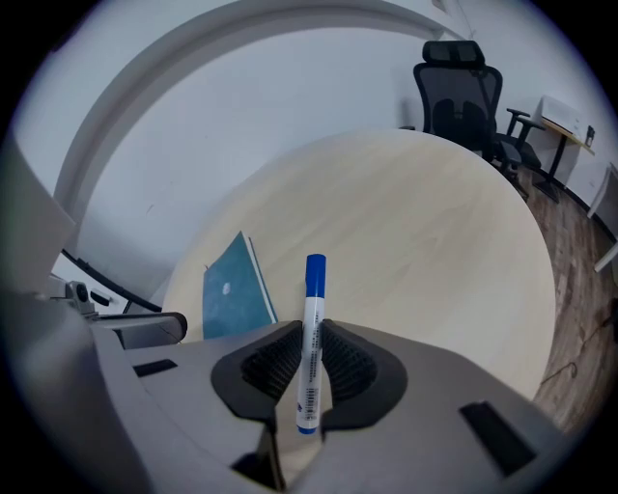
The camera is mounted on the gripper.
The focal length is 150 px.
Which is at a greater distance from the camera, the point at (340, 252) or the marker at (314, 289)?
point at (340, 252)
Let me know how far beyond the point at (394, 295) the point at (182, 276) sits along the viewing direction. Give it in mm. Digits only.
269
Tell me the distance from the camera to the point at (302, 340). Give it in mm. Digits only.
106
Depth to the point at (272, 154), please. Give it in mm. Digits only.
674
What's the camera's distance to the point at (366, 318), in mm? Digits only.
138
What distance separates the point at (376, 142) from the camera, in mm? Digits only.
362
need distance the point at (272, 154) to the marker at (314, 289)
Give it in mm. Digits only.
790
